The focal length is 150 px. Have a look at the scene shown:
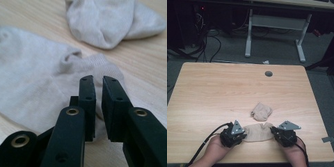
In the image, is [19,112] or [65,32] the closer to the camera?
[19,112]

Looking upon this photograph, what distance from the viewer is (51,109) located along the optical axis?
0.101 metres

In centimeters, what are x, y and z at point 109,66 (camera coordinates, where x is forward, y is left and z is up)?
(12.8, -2.2, 1.4)

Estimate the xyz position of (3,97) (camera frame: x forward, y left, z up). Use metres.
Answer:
(0.124, 0.065, -0.012)

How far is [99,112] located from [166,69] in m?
0.086

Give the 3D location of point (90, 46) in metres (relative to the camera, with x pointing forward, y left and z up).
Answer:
(0.156, -0.008, 0.038)

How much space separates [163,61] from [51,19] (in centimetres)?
13.3

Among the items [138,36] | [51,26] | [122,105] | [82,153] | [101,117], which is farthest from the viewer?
[51,26]

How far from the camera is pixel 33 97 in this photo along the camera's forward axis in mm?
122

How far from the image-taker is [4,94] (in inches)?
4.91

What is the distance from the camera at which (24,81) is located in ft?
0.423

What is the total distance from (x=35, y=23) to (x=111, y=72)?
113mm

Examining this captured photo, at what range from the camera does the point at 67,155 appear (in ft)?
0.159

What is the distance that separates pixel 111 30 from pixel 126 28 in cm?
1.5

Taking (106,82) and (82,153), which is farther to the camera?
(106,82)

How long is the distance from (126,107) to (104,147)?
1.91 inches

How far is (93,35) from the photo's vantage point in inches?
5.84

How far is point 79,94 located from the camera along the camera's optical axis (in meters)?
0.081

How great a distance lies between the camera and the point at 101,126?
9.7 centimetres

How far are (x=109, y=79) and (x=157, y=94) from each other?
0.057 m

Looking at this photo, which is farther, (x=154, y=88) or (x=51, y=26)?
(x=51, y=26)

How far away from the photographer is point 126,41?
0.160 metres

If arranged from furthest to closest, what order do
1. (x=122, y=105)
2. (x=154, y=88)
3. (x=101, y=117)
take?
(x=154, y=88)
(x=101, y=117)
(x=122, y=105)
